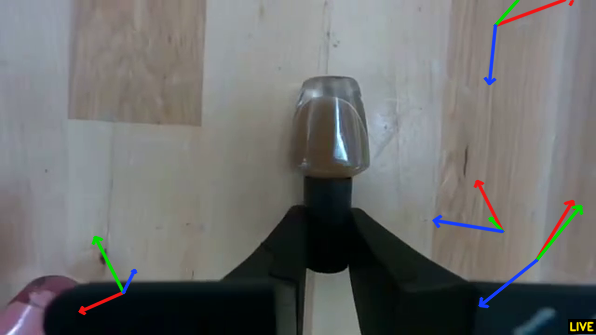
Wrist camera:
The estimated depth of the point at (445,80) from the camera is 10.3 cm.
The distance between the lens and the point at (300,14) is 9.9 cm.
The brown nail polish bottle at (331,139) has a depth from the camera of 8.8 cm.
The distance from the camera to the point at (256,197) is 10.4 cm.
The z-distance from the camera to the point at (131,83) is 9.9 cm.
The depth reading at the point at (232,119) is 10.2 cm.
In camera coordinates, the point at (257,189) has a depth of 10.4 cm.
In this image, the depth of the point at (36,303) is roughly 10.0 cm.
